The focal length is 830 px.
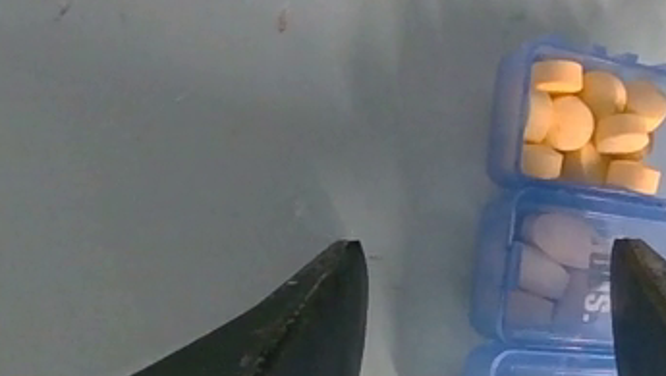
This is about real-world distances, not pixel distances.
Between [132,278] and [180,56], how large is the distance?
38 millimetres

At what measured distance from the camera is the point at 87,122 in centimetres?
14.5

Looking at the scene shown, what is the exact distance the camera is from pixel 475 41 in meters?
0.165

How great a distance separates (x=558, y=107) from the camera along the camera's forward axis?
0.491ft

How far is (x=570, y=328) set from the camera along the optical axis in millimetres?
149

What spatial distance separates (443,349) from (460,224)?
0.97 inches

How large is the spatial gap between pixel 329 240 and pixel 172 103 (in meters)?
0.036

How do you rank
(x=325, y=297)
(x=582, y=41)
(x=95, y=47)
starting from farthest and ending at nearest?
(x=582, y=41) > (x=95, y=47) > (x=325, y=297)

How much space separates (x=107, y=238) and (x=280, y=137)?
0.109 ft

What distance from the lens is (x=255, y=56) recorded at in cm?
15.2

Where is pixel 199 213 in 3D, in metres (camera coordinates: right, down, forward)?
(-0.022, 0.004, 0.149)

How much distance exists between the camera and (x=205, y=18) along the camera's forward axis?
5.90 inches

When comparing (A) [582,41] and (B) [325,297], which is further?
(A) [582,41]

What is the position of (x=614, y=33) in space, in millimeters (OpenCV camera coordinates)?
(62, -34, 174)

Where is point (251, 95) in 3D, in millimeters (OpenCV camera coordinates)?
(-14, -17, 152)

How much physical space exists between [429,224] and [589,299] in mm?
34

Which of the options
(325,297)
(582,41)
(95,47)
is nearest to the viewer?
(325,297)

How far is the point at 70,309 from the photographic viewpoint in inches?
5.66

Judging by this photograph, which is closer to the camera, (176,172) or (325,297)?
(325,297)

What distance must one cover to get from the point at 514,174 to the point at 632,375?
0.148 ft

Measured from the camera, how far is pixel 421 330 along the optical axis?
161 millimetres

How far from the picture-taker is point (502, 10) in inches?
6.55

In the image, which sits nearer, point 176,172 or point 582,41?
point 176,172
